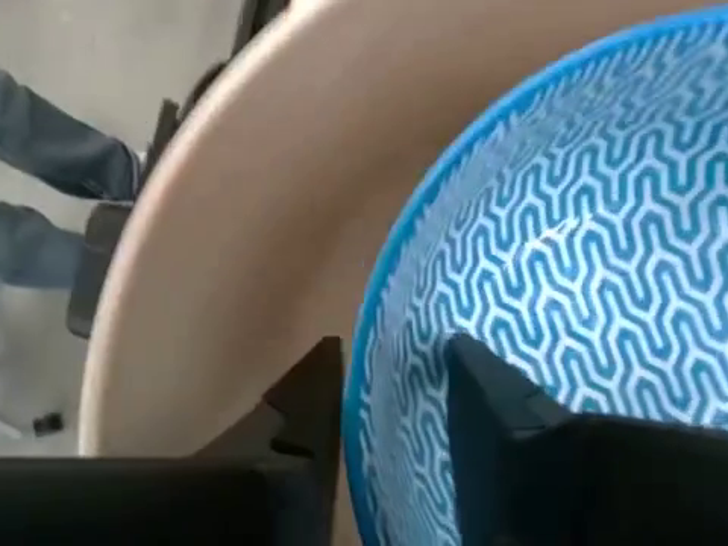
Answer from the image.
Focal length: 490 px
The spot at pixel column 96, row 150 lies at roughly 948 mm from the camera.
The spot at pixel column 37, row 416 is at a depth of 1161 mm.
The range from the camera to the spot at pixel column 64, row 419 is 1151 mm.
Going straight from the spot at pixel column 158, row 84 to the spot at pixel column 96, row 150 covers 438 mm.
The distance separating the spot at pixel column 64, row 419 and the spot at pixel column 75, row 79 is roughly 953 mm.
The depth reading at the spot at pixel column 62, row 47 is 1366 mm.
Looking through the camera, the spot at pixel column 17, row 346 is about 1192 mm away.
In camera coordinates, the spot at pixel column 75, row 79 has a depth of 1342 mm.
